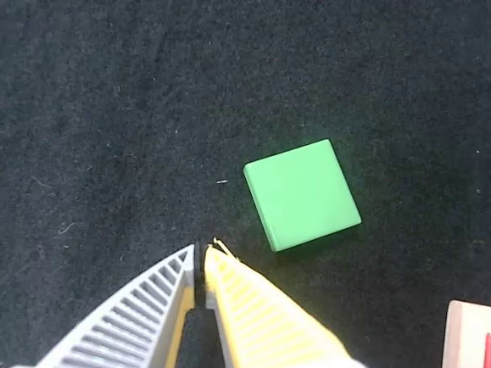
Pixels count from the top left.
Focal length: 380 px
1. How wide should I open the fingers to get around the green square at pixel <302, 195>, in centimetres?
My estimate is 3.5cm.
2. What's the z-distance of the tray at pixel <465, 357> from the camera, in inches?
That's 5.6in.
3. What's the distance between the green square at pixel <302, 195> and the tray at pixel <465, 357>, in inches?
My estimate is 3.3in.
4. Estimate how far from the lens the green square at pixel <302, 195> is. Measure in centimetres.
14.5cm from the camera.
